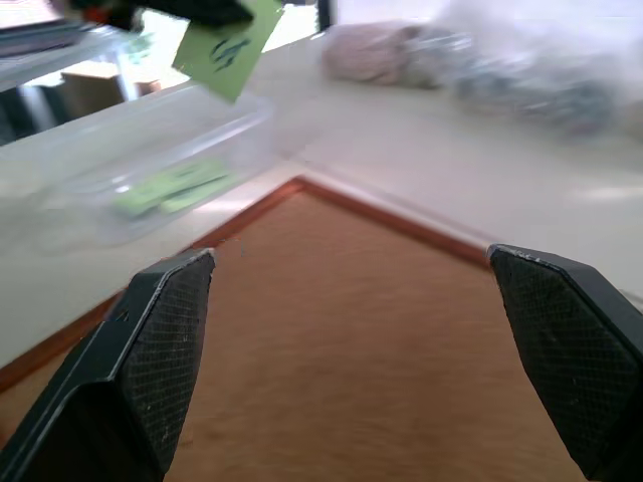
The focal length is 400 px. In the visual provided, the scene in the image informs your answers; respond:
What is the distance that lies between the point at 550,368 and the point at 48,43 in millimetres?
1267

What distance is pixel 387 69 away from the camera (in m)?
0.56

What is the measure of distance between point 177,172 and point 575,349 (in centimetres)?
41.2

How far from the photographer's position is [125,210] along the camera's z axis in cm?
37.5

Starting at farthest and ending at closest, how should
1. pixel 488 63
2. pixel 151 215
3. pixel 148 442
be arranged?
pixel 488 63
pixel 151 215
pixel 148 442

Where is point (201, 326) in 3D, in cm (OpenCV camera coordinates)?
(-2.6, 1.9, 8.8)

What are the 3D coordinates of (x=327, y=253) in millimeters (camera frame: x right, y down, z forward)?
(8, 10, 303)

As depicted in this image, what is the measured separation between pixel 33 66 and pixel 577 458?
1.20 m

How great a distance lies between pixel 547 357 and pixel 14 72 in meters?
1.18

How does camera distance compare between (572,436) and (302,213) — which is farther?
(302,213)

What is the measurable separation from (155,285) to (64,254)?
325mm

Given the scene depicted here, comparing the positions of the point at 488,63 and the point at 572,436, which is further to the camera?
the point at 488,63

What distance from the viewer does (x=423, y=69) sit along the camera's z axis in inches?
21.03

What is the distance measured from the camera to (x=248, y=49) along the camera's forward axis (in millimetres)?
287

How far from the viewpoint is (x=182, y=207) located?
0.37m

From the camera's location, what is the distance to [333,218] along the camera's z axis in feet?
1.12

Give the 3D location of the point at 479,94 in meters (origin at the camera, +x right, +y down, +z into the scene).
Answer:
(0.197, -0.177, 0.472)

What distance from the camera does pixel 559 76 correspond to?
0.43m

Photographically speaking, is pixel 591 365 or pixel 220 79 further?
pixel 220 79

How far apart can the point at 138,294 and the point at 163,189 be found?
0.36 m

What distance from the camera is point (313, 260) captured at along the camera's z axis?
0.30 meters

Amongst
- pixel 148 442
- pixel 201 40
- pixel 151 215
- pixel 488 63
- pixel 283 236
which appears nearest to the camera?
pixel 148 442

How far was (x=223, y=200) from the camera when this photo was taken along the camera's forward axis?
0.38 metres
